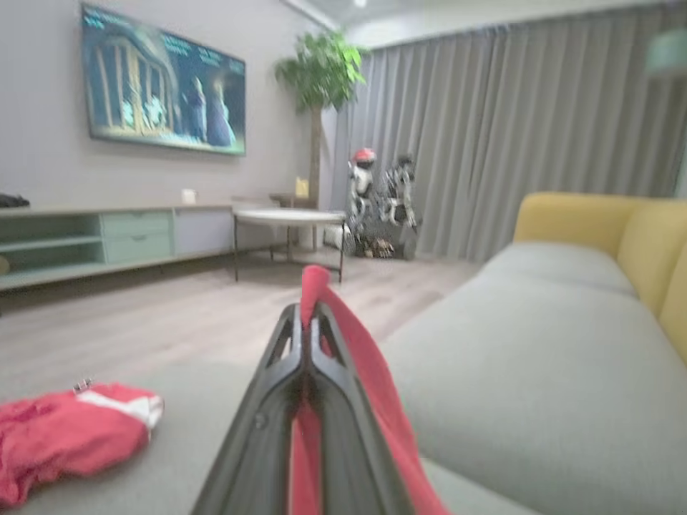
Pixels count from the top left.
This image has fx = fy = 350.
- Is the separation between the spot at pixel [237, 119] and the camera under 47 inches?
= no
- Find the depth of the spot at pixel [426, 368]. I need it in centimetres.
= 64.2
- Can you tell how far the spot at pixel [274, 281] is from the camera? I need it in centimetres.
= 241.1
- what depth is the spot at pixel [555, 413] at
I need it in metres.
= 0.534
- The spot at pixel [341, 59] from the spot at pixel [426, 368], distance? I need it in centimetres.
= 330.0
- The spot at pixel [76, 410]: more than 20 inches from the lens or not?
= no
